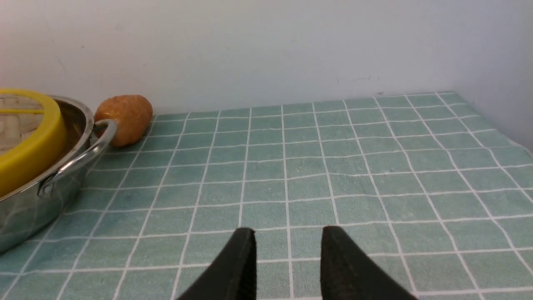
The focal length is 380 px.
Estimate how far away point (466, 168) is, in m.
0.40
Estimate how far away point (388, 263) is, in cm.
30.7
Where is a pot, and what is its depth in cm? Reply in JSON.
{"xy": [32, 205], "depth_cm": 33.9}
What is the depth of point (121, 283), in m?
0.31
